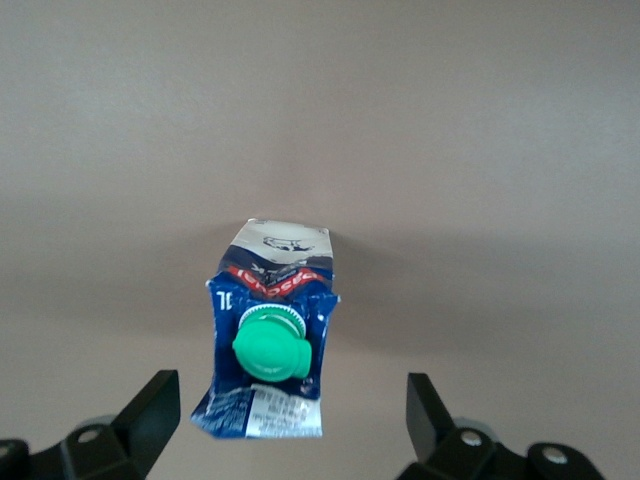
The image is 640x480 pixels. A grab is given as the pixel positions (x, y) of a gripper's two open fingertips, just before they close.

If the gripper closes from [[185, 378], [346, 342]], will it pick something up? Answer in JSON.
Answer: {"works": true}

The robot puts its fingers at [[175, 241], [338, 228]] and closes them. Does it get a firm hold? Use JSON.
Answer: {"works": false, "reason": "misses"}

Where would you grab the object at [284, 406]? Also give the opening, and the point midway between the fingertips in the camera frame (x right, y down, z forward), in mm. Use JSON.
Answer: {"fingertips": [[200, 333], [345, 337]], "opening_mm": 76, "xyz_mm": [-26, 49, 202]}

